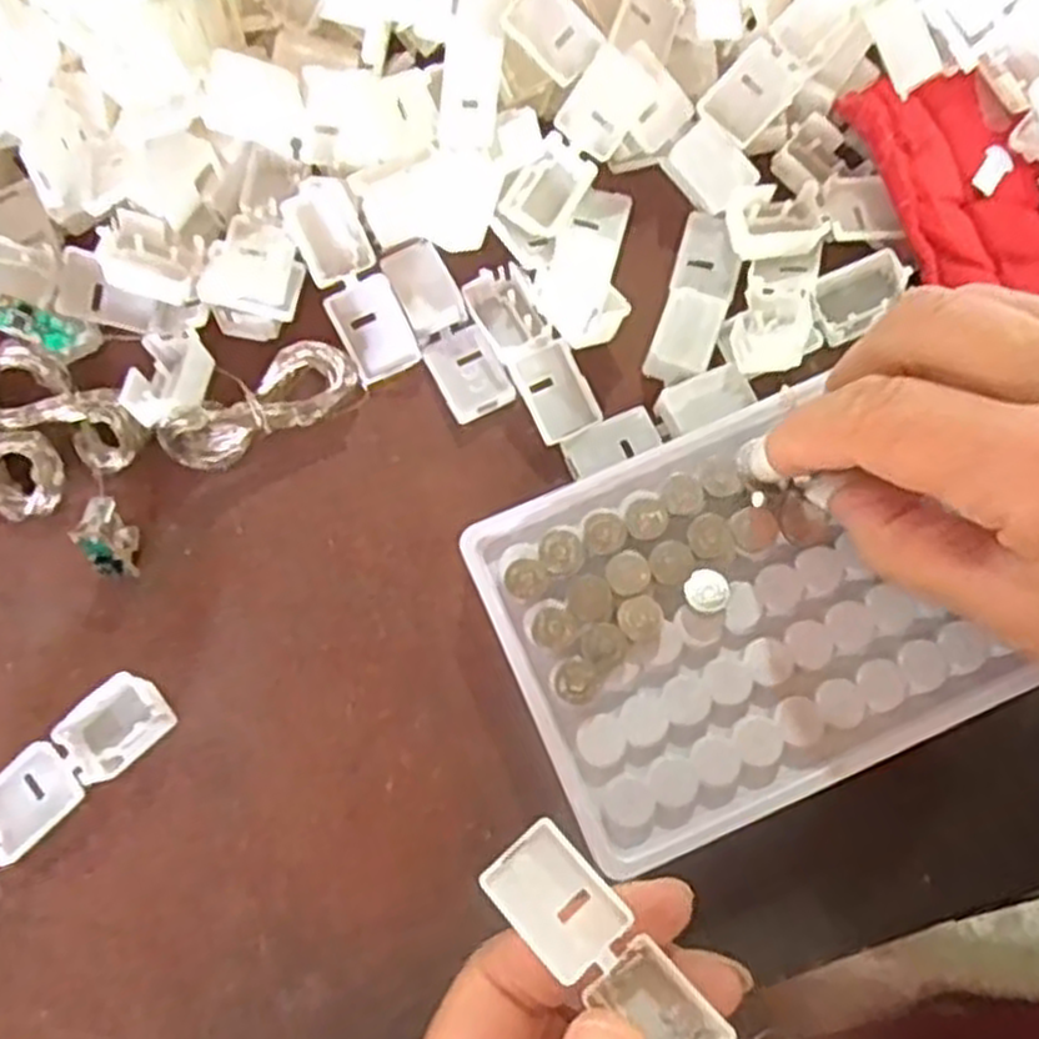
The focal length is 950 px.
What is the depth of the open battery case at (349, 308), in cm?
27.8
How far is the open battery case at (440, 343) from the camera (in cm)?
28.1
